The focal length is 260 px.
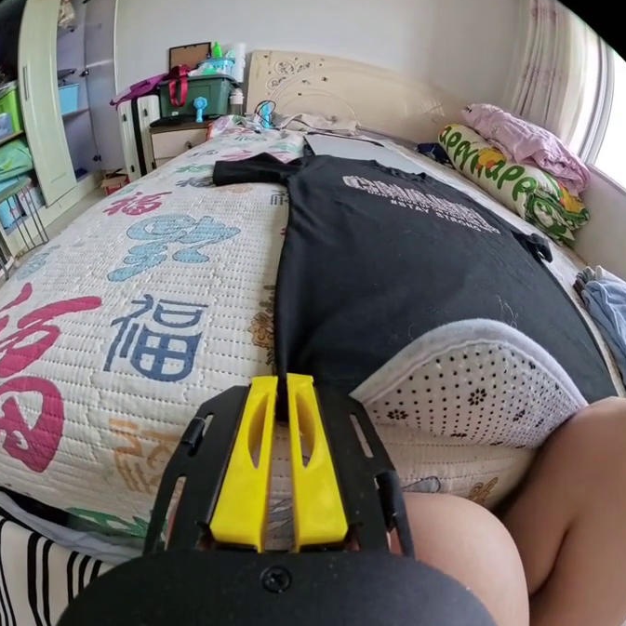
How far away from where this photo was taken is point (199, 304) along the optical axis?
27.5cm

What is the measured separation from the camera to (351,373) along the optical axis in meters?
0.235

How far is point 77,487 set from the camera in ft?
0.505

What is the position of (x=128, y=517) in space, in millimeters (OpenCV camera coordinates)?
(-200, 212, 177)

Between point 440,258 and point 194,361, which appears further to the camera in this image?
point 440,258

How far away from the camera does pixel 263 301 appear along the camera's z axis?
0.299m

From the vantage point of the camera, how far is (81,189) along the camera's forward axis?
7.189ft

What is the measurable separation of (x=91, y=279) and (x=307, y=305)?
289mm

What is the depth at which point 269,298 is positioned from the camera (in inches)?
12.05

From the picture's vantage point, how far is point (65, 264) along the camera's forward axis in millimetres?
291

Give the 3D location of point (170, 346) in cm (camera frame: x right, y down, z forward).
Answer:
(-13.4, 2.7, 22.4)

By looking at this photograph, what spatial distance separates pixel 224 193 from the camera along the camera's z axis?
538 millimetres

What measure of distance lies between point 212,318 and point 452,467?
0.281 m

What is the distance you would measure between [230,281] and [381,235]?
0.265m

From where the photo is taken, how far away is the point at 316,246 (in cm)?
37.7

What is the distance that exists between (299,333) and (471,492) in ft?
0.810

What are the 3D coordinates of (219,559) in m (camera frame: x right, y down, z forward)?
(-0.019, 0.052, 0.037)

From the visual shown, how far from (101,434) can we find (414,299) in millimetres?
370

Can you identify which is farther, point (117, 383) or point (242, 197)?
point (242, 197)

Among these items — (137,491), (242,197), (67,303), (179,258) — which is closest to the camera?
(137,491)

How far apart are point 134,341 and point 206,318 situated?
0.077 metres

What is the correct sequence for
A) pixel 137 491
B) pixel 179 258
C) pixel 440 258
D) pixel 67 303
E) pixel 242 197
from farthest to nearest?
pixel 242 197, pixel 440 258, pixel 179 258, pixel 67 303, pixel 137 491

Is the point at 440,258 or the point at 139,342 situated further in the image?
the point at 440,258
